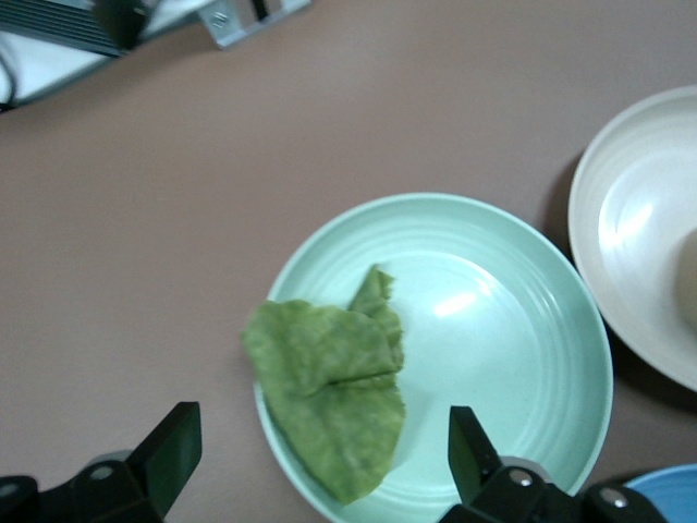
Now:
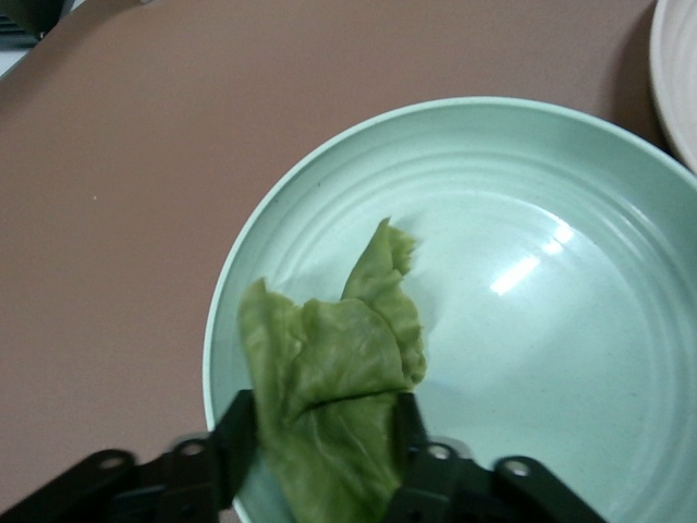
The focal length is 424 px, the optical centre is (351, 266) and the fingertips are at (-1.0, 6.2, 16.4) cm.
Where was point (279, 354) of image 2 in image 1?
[304, 343]
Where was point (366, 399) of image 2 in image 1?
[366, 379]
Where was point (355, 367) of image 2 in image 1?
[360, 355]
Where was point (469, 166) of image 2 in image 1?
[438, 237]
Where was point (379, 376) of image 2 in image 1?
[377, 362]
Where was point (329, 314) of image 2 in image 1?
[341, 318]
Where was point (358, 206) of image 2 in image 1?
[360, 254]
